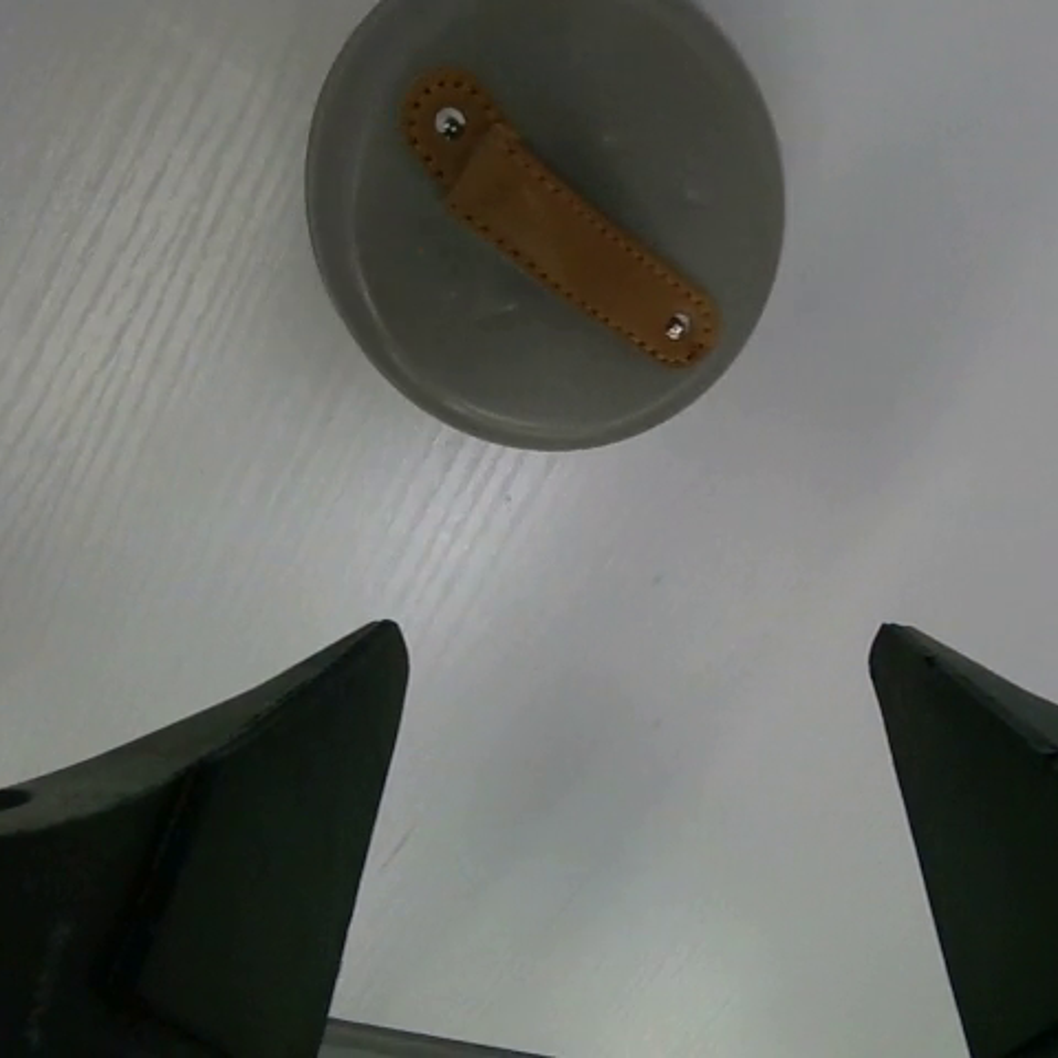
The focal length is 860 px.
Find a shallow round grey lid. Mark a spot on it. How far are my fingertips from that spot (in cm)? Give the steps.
Where the fingertips would meet: pixel (644, 648), depth: about 14.9 cm
Shallow round grey lid: pixel (631, 93), depth: about 17.9 cm
Forward = object depth - fingertip depth = 17.9 - 14.9 = 3.0 cm
Right of the fingertips: about -0.3 cm
Down from the fingertips: about -11.2 cm
Distance = sqrt(forward^2 + right^2 + down^2) = sqrt(3.0^2 + (-0.3)^2 + (-11.2)^2) = 11.6 cm
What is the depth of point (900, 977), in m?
0.378
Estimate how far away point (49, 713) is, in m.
0.224
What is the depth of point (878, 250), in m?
0.230
